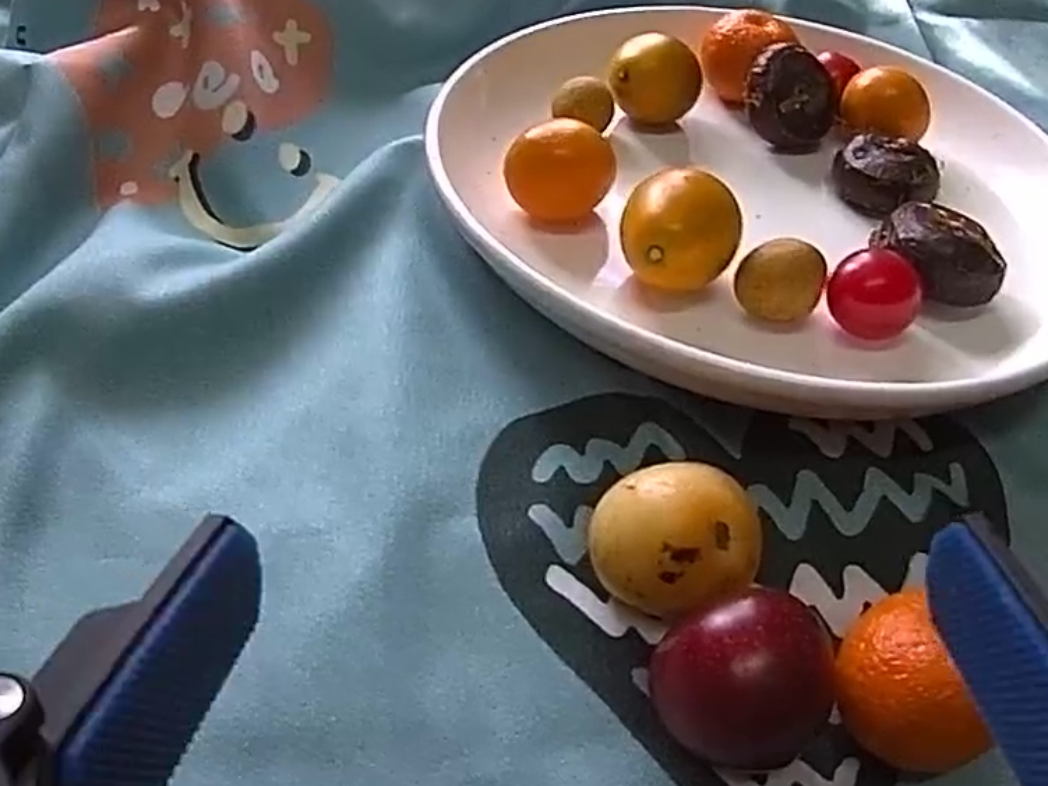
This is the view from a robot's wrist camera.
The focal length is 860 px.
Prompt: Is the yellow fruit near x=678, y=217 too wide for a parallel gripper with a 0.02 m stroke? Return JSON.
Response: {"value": true}

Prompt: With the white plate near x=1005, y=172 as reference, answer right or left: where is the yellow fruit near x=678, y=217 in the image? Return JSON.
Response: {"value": "left"}

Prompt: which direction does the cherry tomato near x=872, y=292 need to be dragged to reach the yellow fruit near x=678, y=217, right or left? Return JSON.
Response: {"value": "left"}

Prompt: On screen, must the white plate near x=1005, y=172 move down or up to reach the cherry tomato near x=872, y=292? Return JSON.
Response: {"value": "down"}

